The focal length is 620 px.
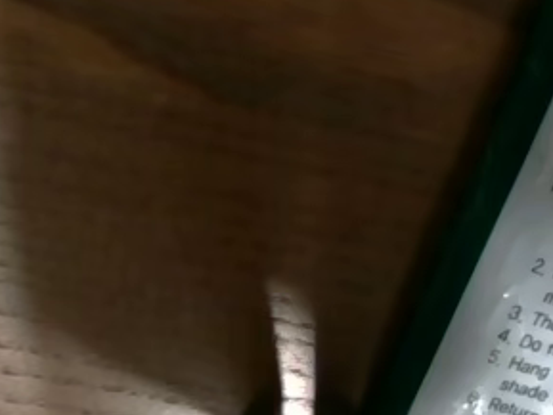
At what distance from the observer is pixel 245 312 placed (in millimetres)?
88

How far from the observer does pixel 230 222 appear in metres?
0.083

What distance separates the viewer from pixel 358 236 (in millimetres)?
85

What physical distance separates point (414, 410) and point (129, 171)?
0.051 metres

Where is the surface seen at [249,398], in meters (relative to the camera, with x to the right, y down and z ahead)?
(-0.004, 0.029, 0.094)

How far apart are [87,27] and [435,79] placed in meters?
0.043

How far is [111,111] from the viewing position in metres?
0.078

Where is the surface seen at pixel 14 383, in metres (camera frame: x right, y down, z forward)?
(-0.038, 0.026, 0.091)

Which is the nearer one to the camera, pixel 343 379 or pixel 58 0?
pixel 58 0

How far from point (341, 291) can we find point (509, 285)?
0.023 m

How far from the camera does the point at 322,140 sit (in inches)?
3.14

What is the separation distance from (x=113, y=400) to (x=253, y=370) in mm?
21

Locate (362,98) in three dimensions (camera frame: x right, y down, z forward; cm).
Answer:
(1.1, -1.4, 7.8)

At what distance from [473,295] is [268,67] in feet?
0.128

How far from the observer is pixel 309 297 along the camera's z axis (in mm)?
88

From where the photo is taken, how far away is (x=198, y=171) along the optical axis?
0.080m

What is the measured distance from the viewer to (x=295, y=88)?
77mm

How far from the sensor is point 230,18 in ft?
0.244

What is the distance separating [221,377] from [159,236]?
24mm
